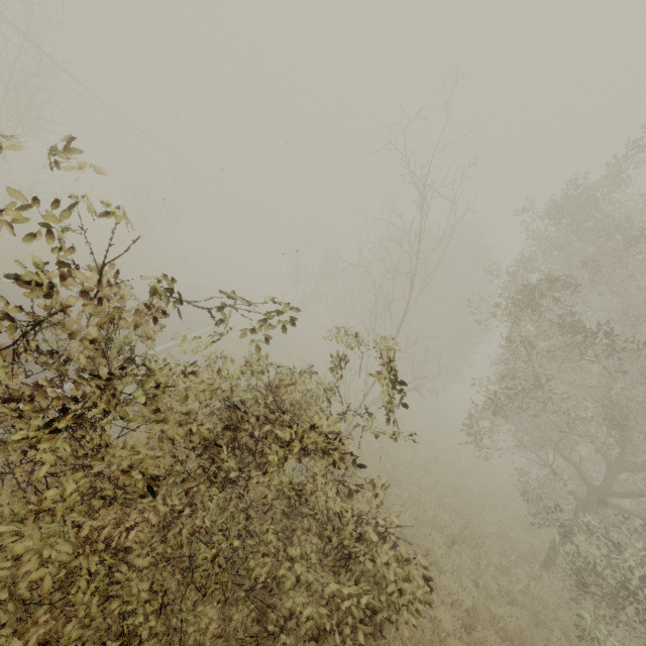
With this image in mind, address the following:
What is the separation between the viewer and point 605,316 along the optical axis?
45.1 feet

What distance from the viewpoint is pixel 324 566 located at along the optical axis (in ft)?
16.4

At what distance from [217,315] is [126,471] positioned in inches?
1010

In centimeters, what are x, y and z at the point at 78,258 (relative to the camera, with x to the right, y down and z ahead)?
(-1760, -461, 2322)

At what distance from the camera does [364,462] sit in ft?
44.6

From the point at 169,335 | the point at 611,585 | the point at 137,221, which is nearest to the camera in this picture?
the point at 611,585

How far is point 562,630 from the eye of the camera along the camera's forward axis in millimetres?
9242

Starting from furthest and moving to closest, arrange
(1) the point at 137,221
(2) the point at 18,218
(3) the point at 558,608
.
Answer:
(1) the point at 137,221 > (3) the point at 558,608 > (2) the point at 18,218

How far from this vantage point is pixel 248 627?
535cm

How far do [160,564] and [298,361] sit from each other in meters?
19.7

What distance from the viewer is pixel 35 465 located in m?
3.22

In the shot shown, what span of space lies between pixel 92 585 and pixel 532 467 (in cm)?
2427

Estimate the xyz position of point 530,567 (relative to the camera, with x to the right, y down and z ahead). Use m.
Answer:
(7.38, 8.71, 11.49)

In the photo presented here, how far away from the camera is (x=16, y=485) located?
303 cm

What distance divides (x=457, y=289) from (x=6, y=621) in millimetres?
28734

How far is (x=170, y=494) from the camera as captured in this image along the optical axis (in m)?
3.84

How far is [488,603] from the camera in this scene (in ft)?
29.5

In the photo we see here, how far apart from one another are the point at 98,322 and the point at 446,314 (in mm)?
28146

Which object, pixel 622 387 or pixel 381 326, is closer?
pixel 622 387

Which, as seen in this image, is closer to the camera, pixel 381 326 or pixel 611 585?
pixel 611 585

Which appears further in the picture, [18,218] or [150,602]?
[150,602]
